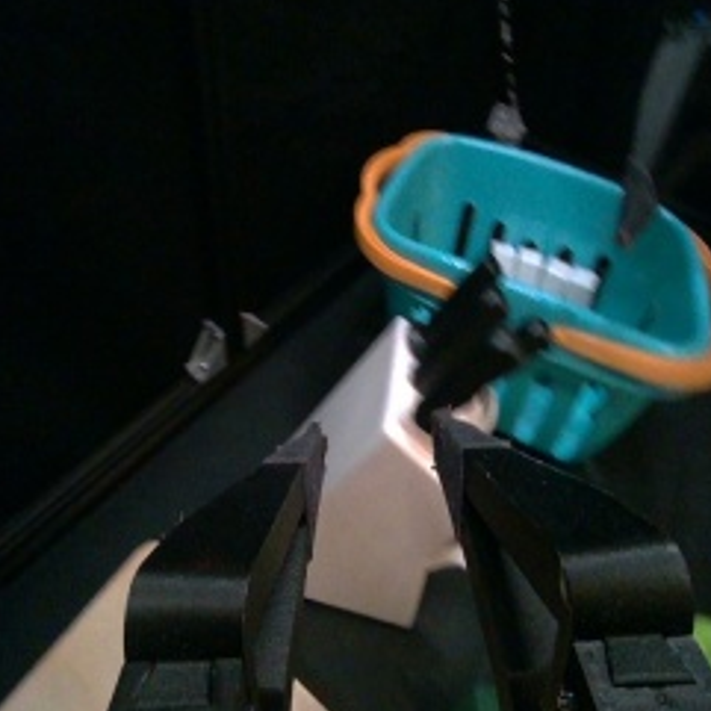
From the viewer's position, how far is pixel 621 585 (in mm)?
71

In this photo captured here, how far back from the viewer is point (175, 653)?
6.7 cm

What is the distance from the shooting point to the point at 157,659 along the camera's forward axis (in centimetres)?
6.7

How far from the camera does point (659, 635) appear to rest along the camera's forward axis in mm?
71

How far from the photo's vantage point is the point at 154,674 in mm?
67

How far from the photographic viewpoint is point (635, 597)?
71mm

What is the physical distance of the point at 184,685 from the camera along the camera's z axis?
0.067 meters
